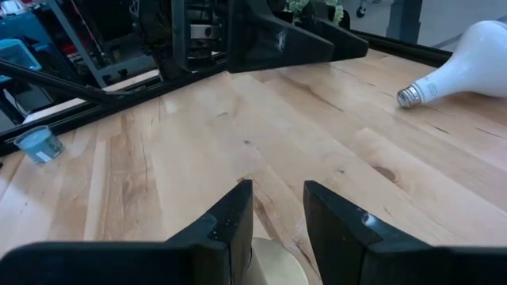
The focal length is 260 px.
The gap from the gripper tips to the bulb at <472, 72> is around 310mm.
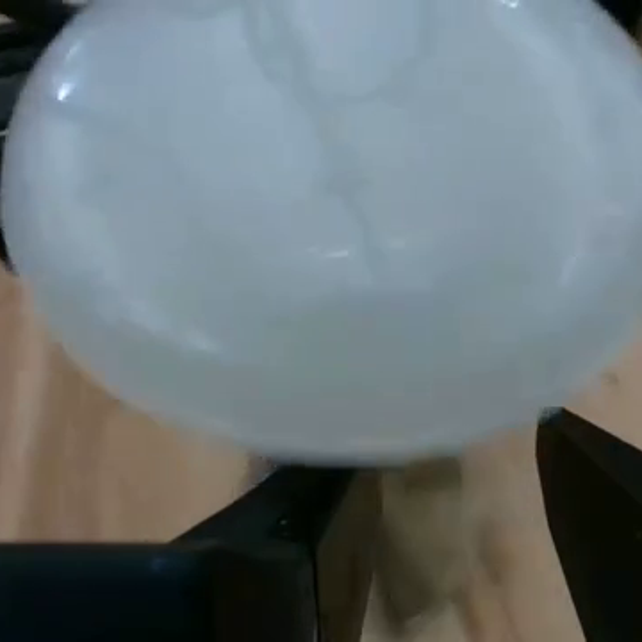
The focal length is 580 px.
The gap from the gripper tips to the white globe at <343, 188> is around 54mm.
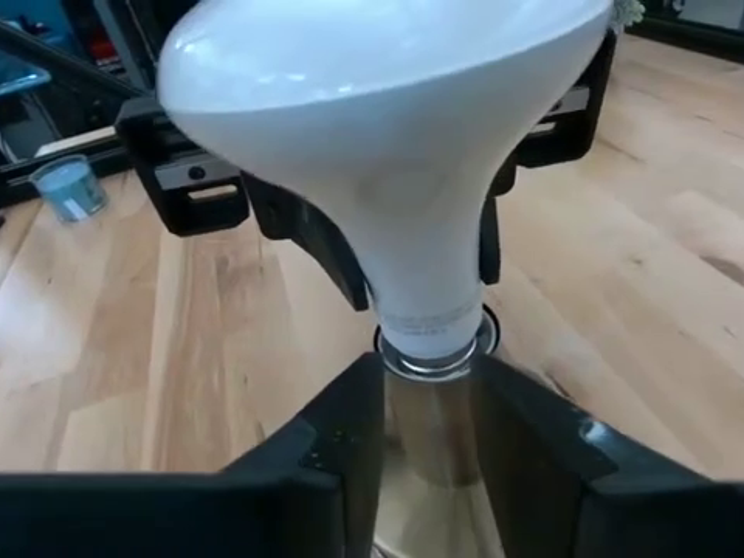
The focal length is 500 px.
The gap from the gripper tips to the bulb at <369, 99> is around 59mm.
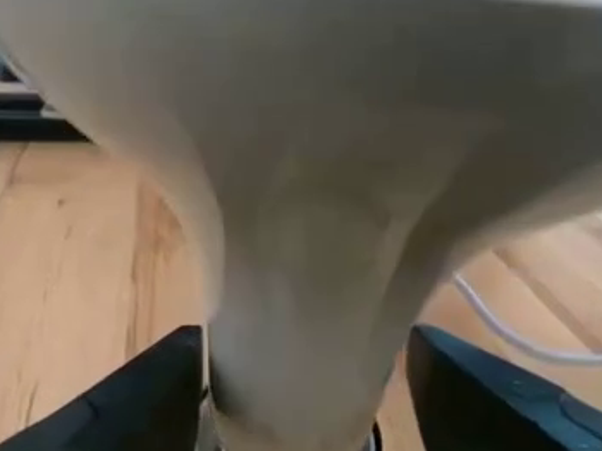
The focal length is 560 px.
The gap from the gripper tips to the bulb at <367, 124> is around 68mm.
